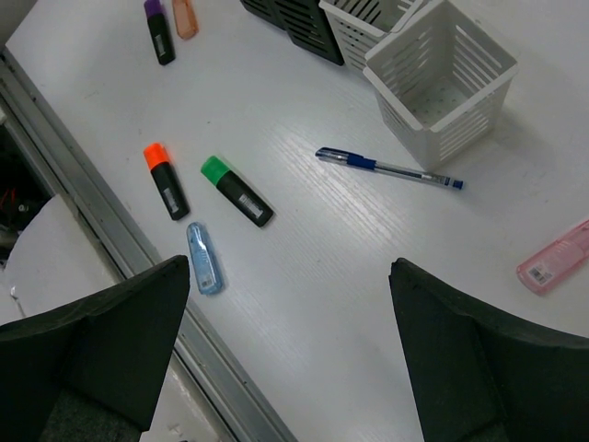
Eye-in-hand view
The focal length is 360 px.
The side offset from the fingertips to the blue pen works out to 8.7 centimeters to the right.
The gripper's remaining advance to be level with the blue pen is 18.8 centimeters.
